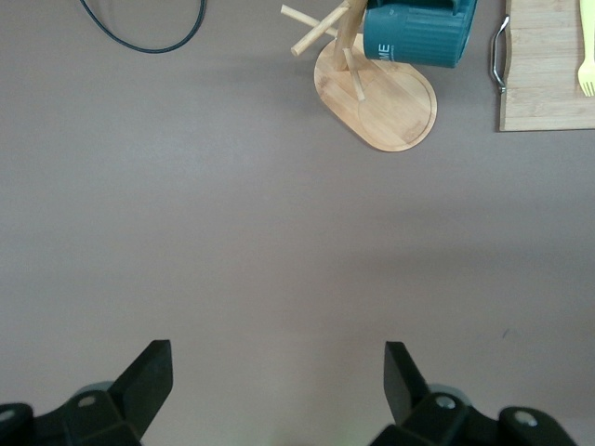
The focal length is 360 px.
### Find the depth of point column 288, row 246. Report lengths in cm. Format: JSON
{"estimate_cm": 63.8}

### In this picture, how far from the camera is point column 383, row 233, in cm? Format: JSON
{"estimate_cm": 63.0}

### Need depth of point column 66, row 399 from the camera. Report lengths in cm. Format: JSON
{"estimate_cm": 69.4}

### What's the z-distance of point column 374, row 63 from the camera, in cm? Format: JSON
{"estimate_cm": 58.0}

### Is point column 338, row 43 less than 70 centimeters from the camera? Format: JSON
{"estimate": true}

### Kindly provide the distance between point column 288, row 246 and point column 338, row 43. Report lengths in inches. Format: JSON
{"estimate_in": 13.0}

